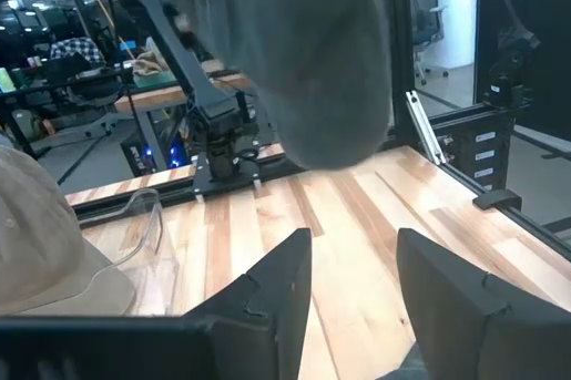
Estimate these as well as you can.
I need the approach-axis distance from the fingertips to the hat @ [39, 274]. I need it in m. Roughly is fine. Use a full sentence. The fingertips would draw level with the hat @ [39, 274] after a forward move of 0.21 m.
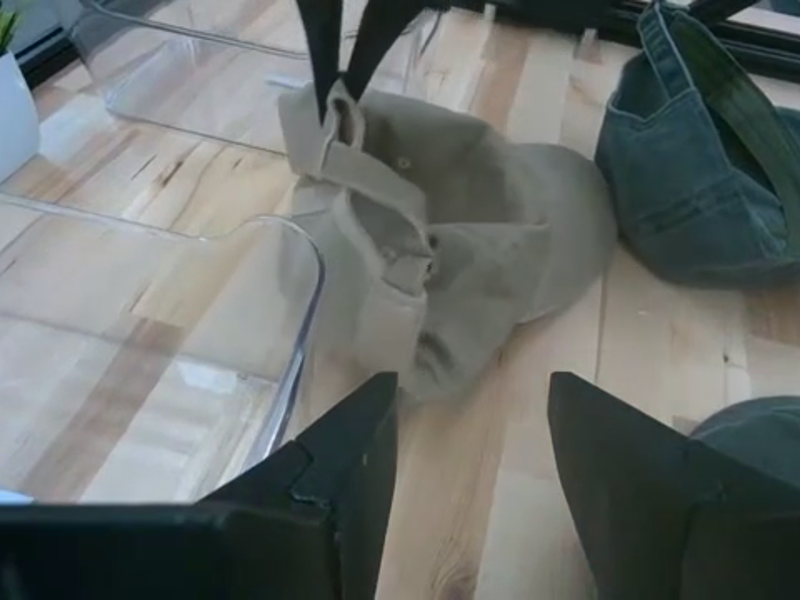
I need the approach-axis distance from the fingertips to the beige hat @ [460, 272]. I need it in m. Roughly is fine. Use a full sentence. The fingertips would draw level with the beige hat @ [460, 272] after a forward move of 0.13 m.
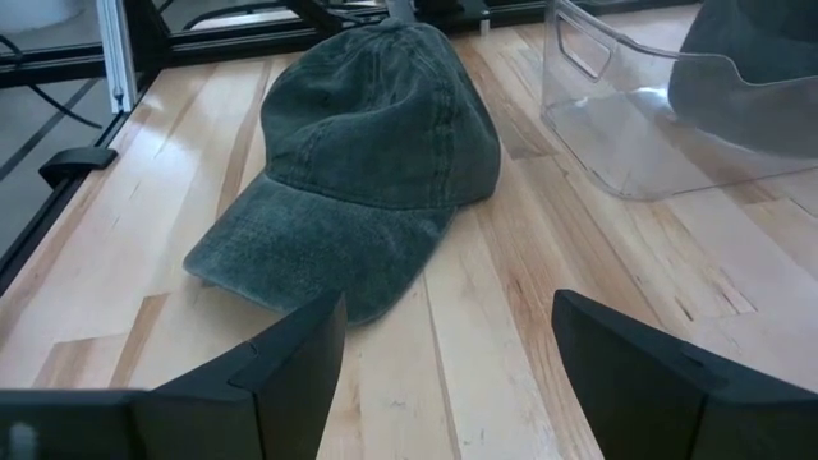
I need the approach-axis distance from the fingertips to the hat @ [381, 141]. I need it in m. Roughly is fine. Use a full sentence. The fingertips would draw level with the hat @ [381, 141] after a forward move of 0.16 m.
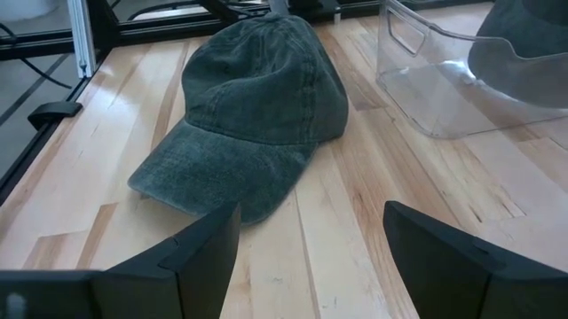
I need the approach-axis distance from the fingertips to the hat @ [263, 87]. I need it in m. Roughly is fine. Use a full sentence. The fingertips would draw level with the hat @ [263, 87] after a forward move of 0.16 m.
